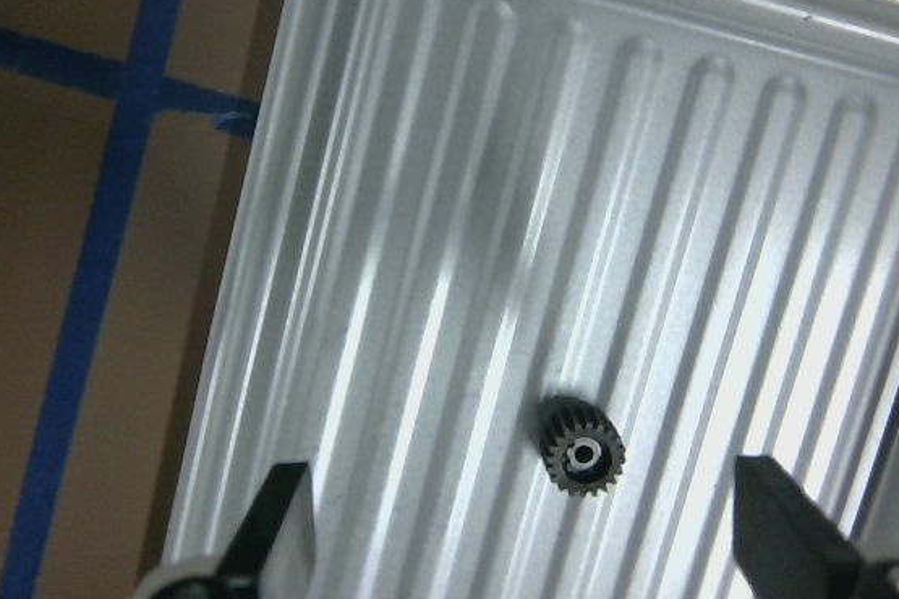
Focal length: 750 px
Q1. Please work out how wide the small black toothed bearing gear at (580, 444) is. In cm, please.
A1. 2.1 cm

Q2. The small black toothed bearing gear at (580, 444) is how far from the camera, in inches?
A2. 7.8 in

